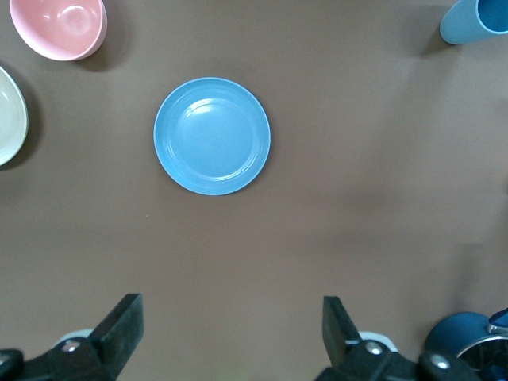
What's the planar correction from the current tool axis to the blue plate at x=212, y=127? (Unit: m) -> 0.062 meters left and 0.128 meters up.
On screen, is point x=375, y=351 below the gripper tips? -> Yes.
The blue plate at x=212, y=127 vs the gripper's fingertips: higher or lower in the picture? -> Higher.
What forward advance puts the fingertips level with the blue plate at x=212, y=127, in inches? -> About 15.5 inches.
